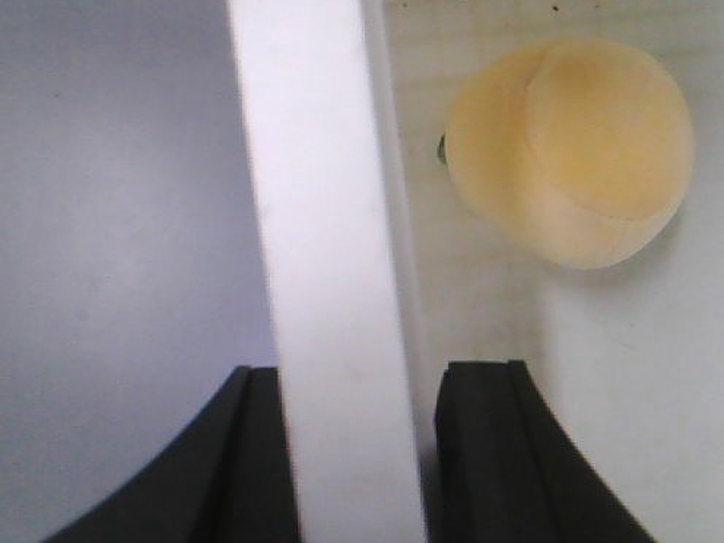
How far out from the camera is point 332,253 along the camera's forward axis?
8.2cm

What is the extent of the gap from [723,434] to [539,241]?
0.438 ft

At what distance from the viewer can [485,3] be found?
0.979ft

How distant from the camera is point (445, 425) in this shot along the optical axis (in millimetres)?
98

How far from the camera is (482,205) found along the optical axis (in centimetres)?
26.1

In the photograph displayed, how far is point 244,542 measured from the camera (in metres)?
0.08

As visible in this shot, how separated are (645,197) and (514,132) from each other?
48 mm

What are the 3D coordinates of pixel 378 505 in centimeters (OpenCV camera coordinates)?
(0.2, 2.6, 8.2)

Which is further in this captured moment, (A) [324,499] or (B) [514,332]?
(B) [514,332]

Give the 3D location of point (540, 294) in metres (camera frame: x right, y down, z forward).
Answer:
(0.076, 0.010, 0.304)

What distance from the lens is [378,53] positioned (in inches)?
3.19

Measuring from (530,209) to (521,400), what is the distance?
0.15 metres

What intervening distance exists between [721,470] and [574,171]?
0.538ft

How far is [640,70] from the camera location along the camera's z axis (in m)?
0.23

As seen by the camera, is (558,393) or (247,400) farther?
(558,393)

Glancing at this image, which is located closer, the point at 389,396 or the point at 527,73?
the point at 389,396

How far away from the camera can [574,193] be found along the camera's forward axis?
0.23 meters

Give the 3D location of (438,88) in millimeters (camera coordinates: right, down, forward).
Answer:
(32, -77, 298)

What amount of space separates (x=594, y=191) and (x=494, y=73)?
0.05 m

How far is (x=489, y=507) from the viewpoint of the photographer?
8.0 centimetres

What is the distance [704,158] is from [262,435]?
27.4 cm
